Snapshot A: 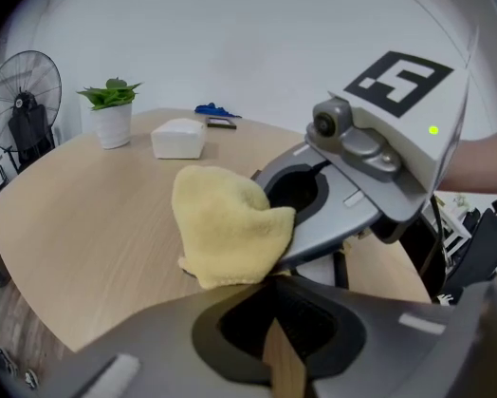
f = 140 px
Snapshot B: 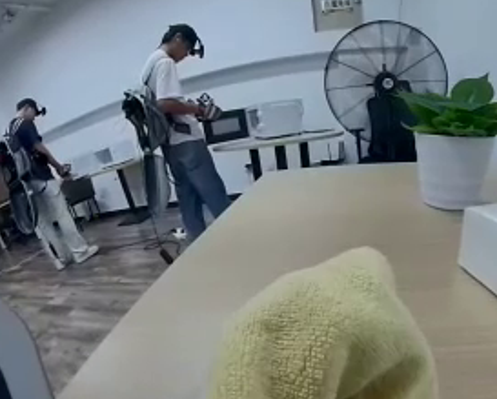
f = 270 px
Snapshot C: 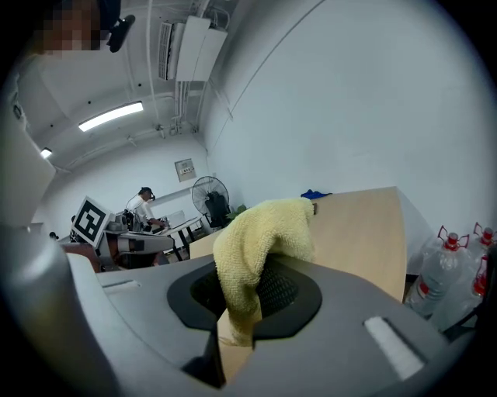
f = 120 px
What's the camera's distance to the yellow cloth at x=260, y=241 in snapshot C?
Roughly 7.4 centimetres
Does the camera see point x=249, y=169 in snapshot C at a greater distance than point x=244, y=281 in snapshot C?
Yes
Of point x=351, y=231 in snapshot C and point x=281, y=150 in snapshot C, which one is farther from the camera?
Point x=281, y=150 in snapshot C
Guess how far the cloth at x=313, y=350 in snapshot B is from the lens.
Roughly 6.4 centimetres
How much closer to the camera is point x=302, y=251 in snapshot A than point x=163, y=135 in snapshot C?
236.1 centimetres
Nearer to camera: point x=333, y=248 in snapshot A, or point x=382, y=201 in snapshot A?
Point x=382, y=201 in snapshot A
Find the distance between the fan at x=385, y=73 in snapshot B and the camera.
Roughly 173.9 centimetres
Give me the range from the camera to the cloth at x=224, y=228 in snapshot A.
Roughly 8.5 centimetres
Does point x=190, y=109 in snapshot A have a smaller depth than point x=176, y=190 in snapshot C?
Yes
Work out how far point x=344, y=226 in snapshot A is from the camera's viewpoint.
Roughly 8.2 centimetres
